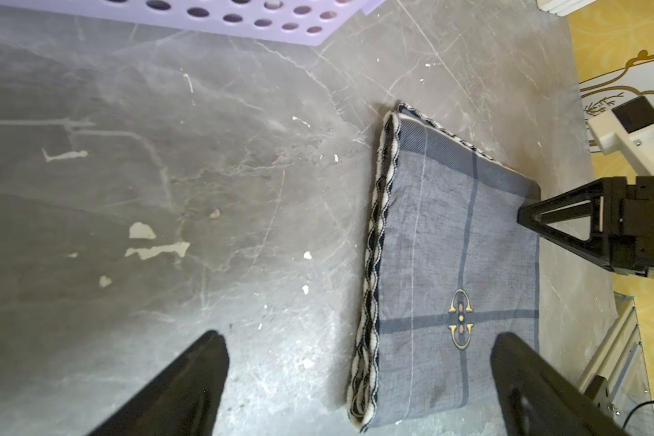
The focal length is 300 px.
Operator: What depth would a depth sensor at the camera report for the cloth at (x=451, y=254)? In centimetres, please. Leave out the unit.
Robot: 24.0
Operator: The cloth, relative to the gripper: left side or right side?
Robot: right
